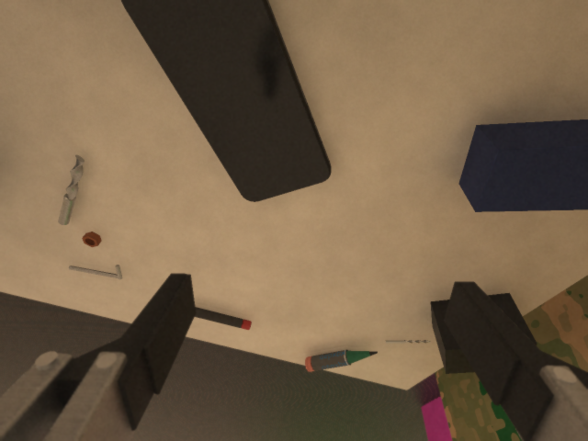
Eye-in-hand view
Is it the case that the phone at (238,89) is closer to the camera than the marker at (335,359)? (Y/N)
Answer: Y
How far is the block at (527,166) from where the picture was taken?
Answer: It's 17.7 centimetres away.
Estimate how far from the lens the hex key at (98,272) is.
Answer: Roughly 32.5 centimetres from the viewpoint.
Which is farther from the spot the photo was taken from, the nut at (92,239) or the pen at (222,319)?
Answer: the pen
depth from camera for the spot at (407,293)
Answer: Estimated at 31.2 centimetres.
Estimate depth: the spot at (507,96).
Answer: It's about 18.5 centimetres away.
